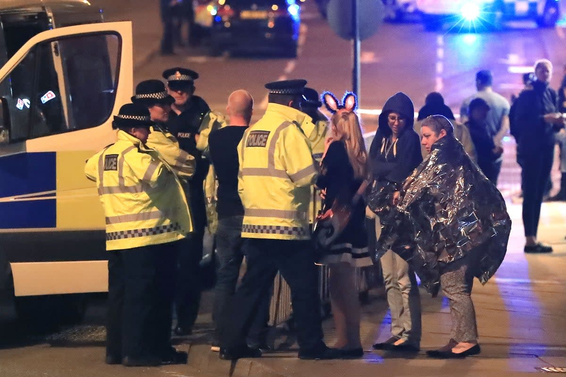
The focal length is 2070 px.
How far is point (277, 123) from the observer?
13625 millimetres

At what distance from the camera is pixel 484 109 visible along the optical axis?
20.3m

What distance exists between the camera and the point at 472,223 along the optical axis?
45.1ft

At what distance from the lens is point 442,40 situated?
63.5 meters

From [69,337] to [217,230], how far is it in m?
2.17

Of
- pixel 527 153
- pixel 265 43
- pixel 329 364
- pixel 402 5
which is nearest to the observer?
pixel 329 364

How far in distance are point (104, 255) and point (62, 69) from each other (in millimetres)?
1445

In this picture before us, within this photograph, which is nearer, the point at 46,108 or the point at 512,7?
the point at 46,108

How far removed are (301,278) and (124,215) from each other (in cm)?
125

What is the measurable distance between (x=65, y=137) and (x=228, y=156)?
5.35 feet

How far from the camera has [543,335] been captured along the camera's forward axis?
15523 mm

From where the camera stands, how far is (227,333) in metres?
14.1

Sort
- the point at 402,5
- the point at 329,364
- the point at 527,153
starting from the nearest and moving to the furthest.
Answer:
the point at 329,364 → the point at 527,153 → the point at 402,5

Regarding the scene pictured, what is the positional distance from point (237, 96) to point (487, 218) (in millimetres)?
2017

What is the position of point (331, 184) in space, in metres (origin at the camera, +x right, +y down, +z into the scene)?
(0.32, -0.03, 13.91)

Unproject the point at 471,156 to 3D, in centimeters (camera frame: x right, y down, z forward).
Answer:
(162, -27, 1773)

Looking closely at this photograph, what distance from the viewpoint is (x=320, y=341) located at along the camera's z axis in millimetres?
13898

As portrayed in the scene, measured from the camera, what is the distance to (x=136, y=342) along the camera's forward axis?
46.4ft

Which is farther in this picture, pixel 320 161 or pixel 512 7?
pixel 512 7

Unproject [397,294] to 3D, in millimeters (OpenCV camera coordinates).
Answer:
(815, 754, 14711)

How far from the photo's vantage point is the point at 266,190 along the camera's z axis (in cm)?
1355

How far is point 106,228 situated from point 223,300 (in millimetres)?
1012

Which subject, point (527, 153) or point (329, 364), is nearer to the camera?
point (329, 364)
